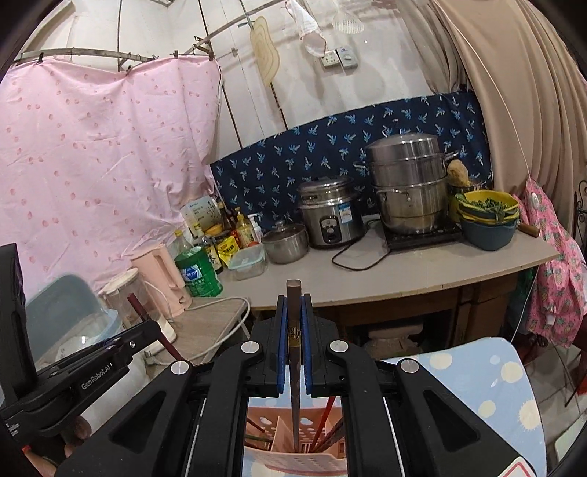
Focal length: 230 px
(1) For the spot at (301, 140) and the spot at (451, 338), whose distance to the camera is larger?
a: the spot at (451, 338)
b: the spot at (301, 140)
Solution: b: the spot at (301, 140)
(2) In this picture, how far from the camera is the spot at (261, 113)?
a: 57.6 centimetres
b: 107.7 centimetres
Solution: b: 107.7 centimetres
(3) Depth reading at the spot at (365, 369)?
a: 19.1 centimetres
b: 32.9 centimetres
c: 11.1 centimetres
d: 6.4 centimetres
Solution: d: 6.4 centimetres
(4) Of the spot at (355, 364) and the spot at (322, 97), is the latter farther from the camera?
a: Yes
b: No
Solution: a: Yes
(5) From the camera's point of view, is the spot at (179, 144) more than 200 centimetres away?
a: No
b: Yes
Solution: a: No
(6) Can you estimate how far the spot at (322, 97) is from the spot at (355, 364)?
a: 62.4 centimetres
b: 120.8 centimetres
Solution: b: 120.8 centimetres
(7) Between the spot at (301, 140) and the spot at (261, 113), how far is it?
a: 64.1 centimetres
b: 251.4 centimetres
c: 126.9 centimetres
d: 32.4 centimetres
Solution: d: 32.4 centimetres
